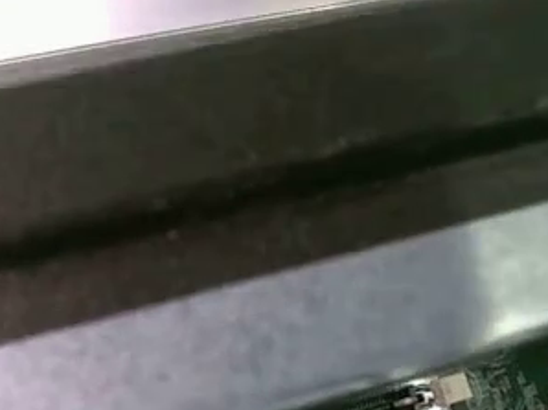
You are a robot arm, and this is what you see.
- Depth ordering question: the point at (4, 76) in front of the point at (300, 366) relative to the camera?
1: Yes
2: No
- 2
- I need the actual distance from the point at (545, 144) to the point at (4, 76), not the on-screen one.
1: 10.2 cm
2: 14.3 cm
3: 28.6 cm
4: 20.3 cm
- 4
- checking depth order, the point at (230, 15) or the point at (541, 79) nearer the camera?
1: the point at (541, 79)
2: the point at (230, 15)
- 1
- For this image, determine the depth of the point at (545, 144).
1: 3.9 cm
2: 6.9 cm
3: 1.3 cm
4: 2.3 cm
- 1
